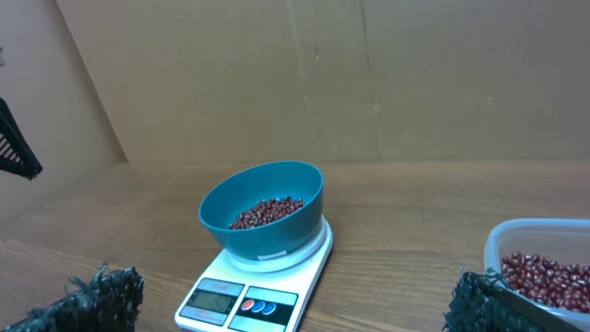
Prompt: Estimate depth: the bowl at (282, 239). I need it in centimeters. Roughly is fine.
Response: 37

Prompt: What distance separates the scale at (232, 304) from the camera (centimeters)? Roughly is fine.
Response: 37

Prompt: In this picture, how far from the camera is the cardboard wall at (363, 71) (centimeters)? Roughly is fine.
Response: 59

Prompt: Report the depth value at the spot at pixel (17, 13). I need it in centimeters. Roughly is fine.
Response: 80

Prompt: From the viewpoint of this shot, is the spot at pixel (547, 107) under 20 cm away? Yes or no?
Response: No.

